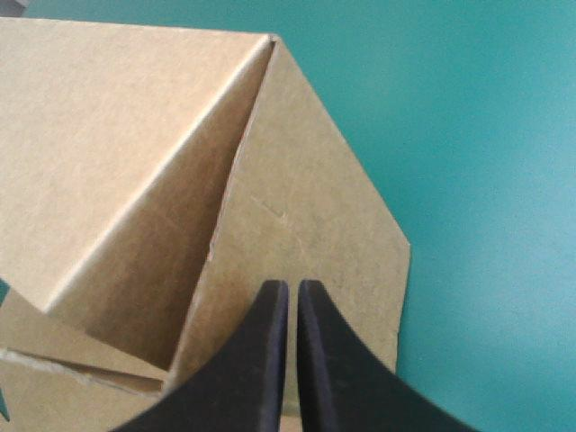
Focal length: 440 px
A straight line from the surface at [414, 296] to the surface at [432, 269] would be 19 millimeters long.
A straight line from the surface at [548, 301] to the surface at [467, 417] would be 71 millimeters long.
A straight line from the surface at [384, 349] to the surface at [485, 392] would be 53 millimeters long.
